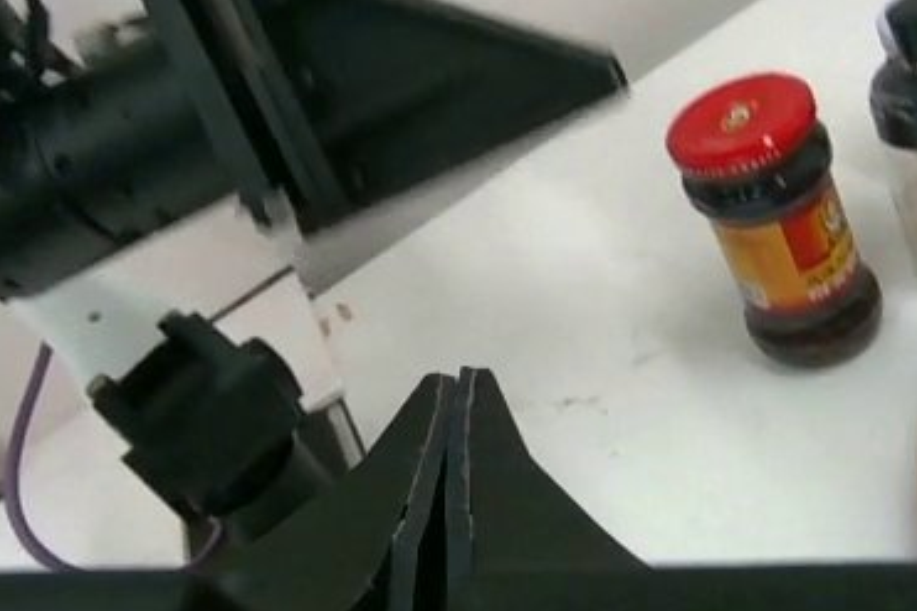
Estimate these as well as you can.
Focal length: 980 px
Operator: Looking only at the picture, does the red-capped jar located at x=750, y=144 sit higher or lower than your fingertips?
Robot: higher
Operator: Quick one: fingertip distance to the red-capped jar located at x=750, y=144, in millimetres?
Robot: 288 mm
